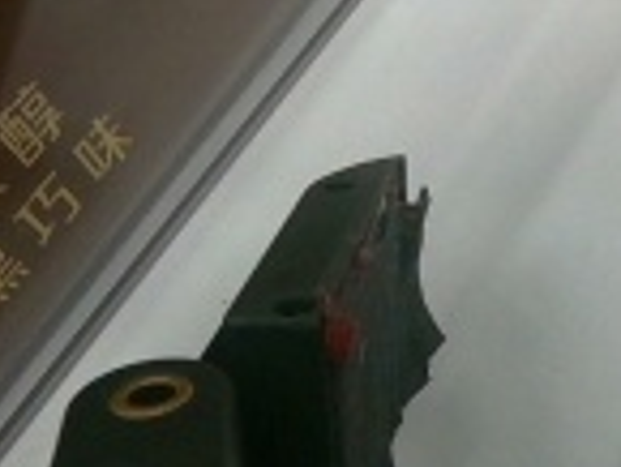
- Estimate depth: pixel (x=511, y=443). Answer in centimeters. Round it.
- 11 cm
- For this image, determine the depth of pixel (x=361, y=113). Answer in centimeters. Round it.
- 13 cm
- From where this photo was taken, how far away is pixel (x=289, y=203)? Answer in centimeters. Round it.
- 13 cm
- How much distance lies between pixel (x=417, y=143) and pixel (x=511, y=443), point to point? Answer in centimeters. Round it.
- 4 cm
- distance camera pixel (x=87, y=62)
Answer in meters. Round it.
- 0.10 m
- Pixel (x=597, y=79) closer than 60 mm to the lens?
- no
